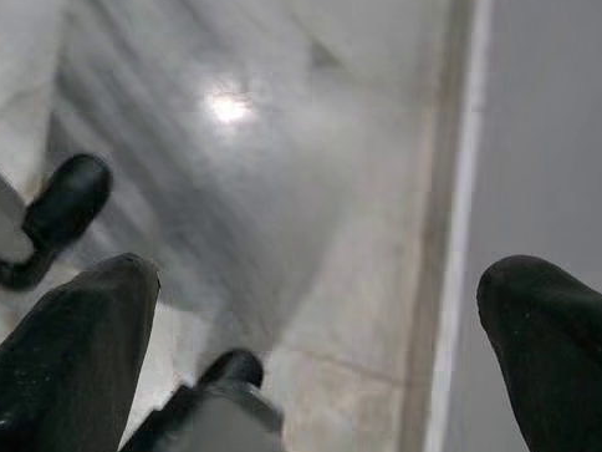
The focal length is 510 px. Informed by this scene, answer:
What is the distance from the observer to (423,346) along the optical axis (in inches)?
22.63

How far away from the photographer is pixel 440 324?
1.814ft

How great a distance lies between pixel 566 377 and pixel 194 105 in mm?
603

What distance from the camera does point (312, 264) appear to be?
633 mm

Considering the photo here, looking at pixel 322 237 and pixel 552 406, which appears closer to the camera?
pixel 552 406

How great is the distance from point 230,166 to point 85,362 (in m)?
0.57

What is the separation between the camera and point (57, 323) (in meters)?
0.07

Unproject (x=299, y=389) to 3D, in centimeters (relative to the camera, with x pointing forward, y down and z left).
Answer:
(62.1, 20.3, 0.3)

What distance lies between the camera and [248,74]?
0.64 meters

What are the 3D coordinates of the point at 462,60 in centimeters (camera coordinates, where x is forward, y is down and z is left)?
(59.0, -18.8, -18.2)

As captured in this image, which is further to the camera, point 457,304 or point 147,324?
point 457,304

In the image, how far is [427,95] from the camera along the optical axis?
659 millimetres

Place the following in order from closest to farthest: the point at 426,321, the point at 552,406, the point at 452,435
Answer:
the point at 552,406, the point at 452,435, the point at 426,321

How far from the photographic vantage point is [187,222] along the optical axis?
617 millimetres

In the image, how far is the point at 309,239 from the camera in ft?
2.08

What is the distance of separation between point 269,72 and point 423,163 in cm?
22.6

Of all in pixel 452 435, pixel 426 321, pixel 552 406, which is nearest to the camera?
pixel 552 406

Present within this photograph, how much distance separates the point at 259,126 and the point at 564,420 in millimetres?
587

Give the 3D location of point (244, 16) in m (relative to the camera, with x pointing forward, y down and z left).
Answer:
(0.641, -0.263, 0.072)

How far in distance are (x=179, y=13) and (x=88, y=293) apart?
2.076ft

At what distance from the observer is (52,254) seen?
1.920 feet

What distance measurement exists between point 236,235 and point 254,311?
3.81 inches

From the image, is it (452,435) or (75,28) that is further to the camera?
(75,28)
